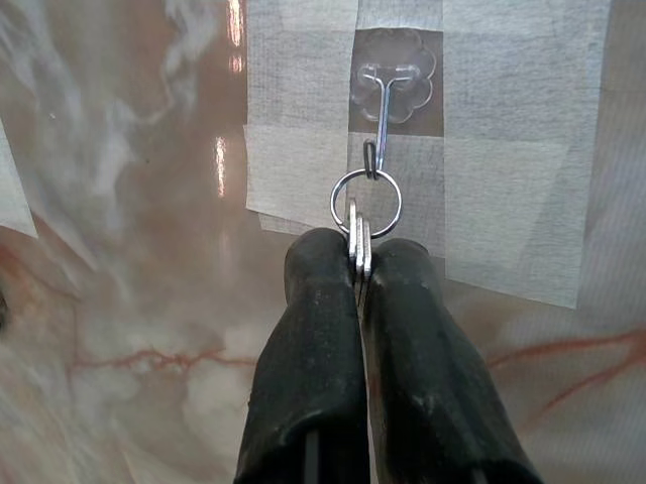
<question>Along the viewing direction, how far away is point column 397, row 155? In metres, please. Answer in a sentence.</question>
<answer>The z-distance from the camera to point column 397, row 155 is 0.116 metres.</answer>
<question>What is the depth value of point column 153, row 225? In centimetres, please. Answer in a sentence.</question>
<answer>The depth of point column 153, row 225 is 16.2 centimetres.</answer>
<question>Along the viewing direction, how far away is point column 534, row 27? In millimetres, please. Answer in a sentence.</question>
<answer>The distance between the lens and point column 534, row 27 is 94 millimetres.</answer>
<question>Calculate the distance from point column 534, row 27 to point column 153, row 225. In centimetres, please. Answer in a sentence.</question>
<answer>distance from point column 534, row 27 to point column 153, row 225 is roughly 14.2 centimetres</answer>
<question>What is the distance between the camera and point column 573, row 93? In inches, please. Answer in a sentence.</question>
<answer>Relative to the camera, point column 573, row 93 sits at a depth of 3.8 inches.</answer>
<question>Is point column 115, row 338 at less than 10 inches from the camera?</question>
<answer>yep</answer>
